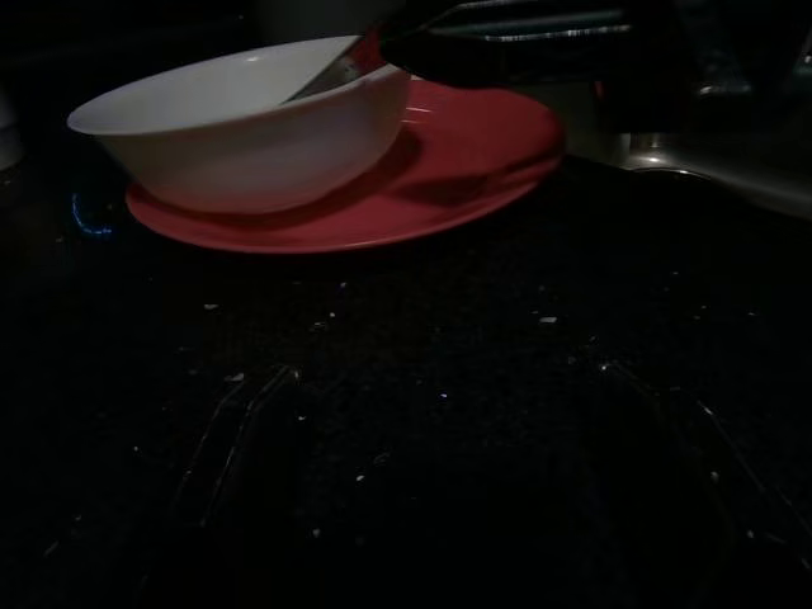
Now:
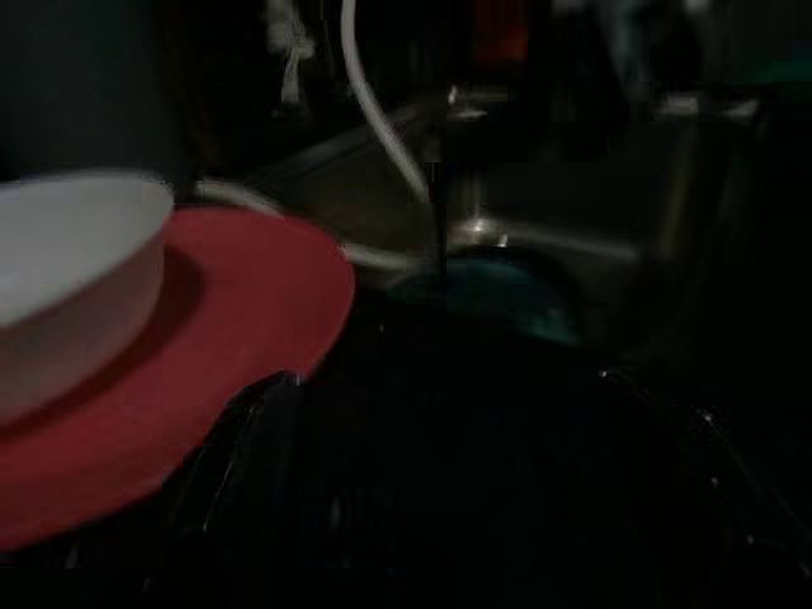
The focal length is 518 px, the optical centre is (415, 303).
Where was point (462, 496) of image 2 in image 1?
[636, 284]
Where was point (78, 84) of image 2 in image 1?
out of view
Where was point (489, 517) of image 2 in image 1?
[659, 298]
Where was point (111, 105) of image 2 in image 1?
out of view
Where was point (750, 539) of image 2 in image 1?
on the gripper
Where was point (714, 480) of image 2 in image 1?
on the gripper
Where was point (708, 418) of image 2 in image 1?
on the gripper
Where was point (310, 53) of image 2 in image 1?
out of view
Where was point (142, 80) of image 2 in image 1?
out of view
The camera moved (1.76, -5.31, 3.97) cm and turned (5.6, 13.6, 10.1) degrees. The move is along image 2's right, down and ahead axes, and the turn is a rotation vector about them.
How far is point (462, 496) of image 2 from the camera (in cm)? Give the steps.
Match in image 1: (636, 284)
Lens distortion: small
Without the rotation = (636, 284) rotated by (-5.6, -13.6, -10.1) degrees = (500, 309)
Disparity in y = 309 - 496 = -187 px
Pixels from centre = 309 - 303 = 6 px
Depth = (focal length * move down - pixels from centre * move ahead) / disparity = (518 * (-5.31) - 6 * 3.97) / (-187) = (-2750.58 - 23.82) / (-187) = -2774.4 / (-187) = 14.8 cm
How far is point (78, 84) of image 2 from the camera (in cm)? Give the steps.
Match in image 1: out of view, so can't triangulate
Depth by eye ≈ 30.1 cm
